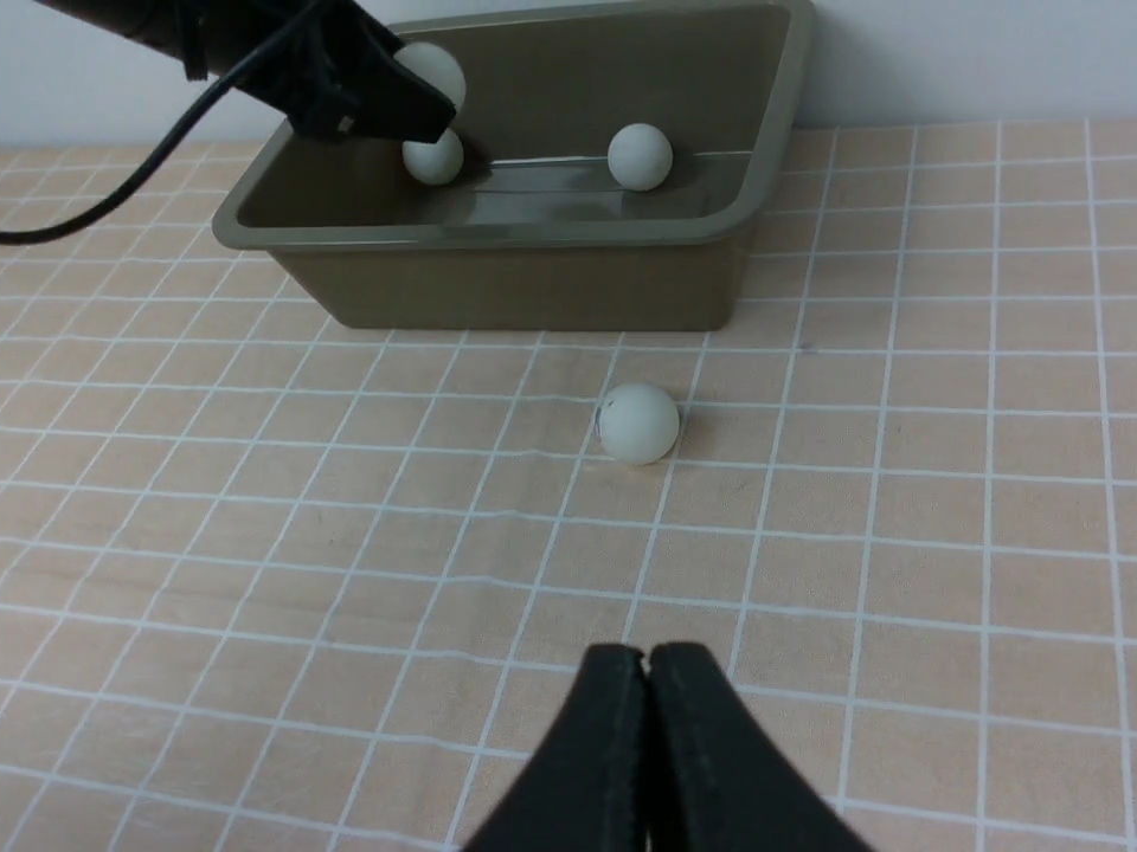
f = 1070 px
[INFO] the white table tennis ball at column 638, row 412 breadth (metres): 0.039
[INFO] distance from camera to the white table tennis ball at column 638, row 412 (metres): 0.500
